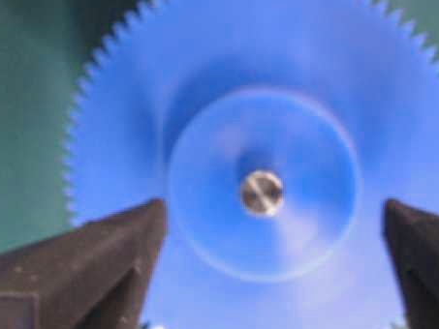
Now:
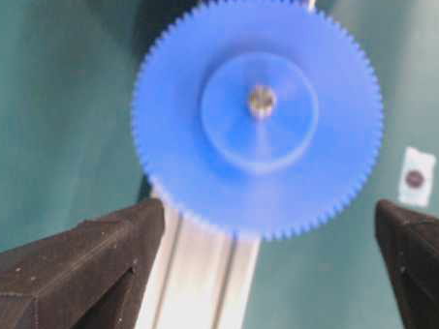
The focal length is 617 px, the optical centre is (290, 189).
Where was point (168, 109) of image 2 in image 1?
[123, 202]
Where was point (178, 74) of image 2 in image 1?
[126, 142]
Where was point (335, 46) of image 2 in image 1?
[375, 46]
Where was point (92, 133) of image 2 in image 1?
[47, 187]
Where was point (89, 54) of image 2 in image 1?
[12, 72]
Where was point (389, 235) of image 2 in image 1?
on the gripper
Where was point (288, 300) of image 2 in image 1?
out of view
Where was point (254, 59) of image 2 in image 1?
[239, 110]
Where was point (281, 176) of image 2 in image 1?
[317, 276]
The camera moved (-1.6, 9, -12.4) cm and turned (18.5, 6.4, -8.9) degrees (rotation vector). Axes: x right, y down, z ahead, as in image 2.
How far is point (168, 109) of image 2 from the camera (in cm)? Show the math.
Match in image 1: (123, 202)
Lens distortion: small
Without the rotation = (123, 202) rotated by (-18.5, -6.4, 8.9) degrees = (18, 379)
Disparity in y = 379 − 109 = 270 px
Pixels from centre = 379 − 189 = 190 px
Depth = (focal length × move down − pixels from centre × move ahead) ÷ disparity = (617 × 9 − 190 × (-12.4)) ÷ 270 = (5553 − (-2356)) ÷ 270 = 7909 ÷ 270 = 29.3 cm
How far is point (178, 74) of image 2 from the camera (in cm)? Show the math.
Match in image 1: (126, 142)
Lens distortion: small
Without the rotation = (126, 142) rotated by (-18.5, -6.4, 8.9) degrees = (39, 313)
Disparity in y = 313 − 74 = 239 px
Pixels from centre = 313 − 189 = 124 px
Depth = (focal length × move down − pixels from centre × move ahead) ÷ disparity = (617 × 9 − 124 × (-12.4)) ÷ 239 = (5553 − (-1537.6)) ÷ 239 = 7090.6 ÷ 239 = 29.7 cm
